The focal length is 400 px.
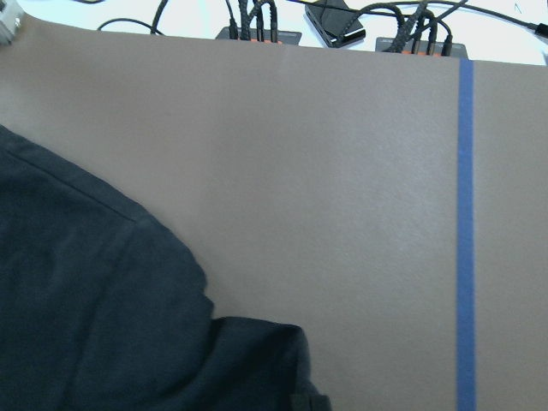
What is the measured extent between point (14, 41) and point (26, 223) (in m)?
0.177

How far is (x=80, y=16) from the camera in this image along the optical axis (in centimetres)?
51.8

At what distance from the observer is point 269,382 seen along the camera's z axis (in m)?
0.212

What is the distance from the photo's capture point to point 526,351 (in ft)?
0.707

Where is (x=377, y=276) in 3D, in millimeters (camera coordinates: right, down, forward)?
(62, 43, 239)

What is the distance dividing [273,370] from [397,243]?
0.106 meters

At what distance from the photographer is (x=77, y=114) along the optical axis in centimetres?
31.0

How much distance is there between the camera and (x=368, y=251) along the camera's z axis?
0.246 m

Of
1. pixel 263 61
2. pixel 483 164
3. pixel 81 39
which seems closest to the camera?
pixel 483 164

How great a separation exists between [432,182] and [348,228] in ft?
0.215

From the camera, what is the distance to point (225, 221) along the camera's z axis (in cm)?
26.2

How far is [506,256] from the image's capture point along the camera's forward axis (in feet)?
0.781

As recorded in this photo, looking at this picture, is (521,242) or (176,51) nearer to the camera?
(521,242)

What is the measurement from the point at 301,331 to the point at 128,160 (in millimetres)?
174

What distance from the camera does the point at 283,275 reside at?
244 millimetres

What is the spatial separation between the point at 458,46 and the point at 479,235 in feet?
0.838

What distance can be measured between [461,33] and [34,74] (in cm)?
43.8

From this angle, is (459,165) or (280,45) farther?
(280,45)

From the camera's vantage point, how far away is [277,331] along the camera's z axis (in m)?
0.216

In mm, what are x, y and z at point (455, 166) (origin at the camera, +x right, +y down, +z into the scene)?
(122, -25, 266)

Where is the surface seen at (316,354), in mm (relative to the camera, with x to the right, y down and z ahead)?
(23, 84, 223)

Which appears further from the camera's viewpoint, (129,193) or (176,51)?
(176,51)

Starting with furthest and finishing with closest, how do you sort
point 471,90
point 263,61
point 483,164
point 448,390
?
point 263,61 > point 471,90 > point 483,164 > point 448,390
